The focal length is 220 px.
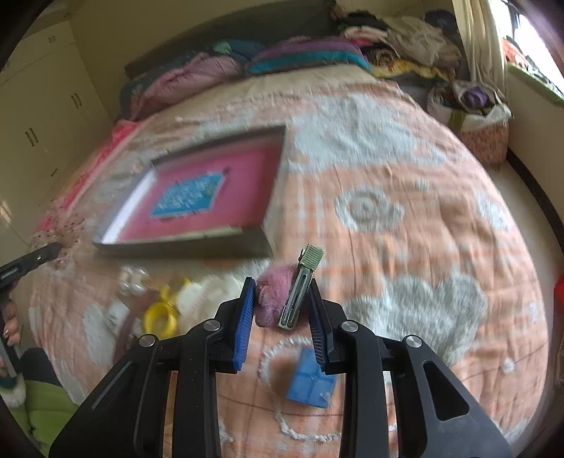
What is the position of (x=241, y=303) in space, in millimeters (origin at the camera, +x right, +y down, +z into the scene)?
(-17, 32, 91)

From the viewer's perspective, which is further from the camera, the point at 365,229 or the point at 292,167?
the point at 292,167

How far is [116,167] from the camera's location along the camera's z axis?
0.564m

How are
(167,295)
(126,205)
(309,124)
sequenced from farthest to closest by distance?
(309,124), (126,205), (167,295)

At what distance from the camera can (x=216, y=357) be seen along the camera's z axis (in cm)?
6.1

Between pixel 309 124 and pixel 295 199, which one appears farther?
pixel 309 124

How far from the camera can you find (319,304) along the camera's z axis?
9.1 cm

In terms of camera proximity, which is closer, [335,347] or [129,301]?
[335,347]

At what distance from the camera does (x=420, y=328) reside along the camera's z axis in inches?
5.35

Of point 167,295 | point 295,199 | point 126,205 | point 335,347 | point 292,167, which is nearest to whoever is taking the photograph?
point 335,347

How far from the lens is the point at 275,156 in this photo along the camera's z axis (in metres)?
0.320

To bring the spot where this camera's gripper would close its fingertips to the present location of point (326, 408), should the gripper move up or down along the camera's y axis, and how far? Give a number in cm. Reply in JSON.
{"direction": "down", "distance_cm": 9.5}

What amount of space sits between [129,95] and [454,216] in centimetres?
165.3

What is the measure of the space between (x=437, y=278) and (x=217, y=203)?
26.8 cm

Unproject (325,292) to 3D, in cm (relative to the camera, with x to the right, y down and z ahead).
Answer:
(3.8, 5.2, 17.4)

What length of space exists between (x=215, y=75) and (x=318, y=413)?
142.1 cm

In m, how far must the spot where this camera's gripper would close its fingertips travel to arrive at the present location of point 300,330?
0.055

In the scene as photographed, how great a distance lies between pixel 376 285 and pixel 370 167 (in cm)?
16.3

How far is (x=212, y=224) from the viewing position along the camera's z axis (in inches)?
10.00

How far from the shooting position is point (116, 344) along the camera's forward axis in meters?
0.176

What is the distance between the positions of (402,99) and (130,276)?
66.4 cm

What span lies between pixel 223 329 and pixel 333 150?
0.298 m

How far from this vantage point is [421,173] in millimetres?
228

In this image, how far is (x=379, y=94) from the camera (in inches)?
17.53

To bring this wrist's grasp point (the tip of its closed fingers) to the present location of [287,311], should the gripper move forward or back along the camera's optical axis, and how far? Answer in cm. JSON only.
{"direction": "back", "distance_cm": 2.1}

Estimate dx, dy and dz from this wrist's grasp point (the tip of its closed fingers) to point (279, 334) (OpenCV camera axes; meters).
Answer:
(-0.002, 0.048, 0.034)

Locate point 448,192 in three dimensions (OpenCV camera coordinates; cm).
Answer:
(20.1, -4.6, 19.9)
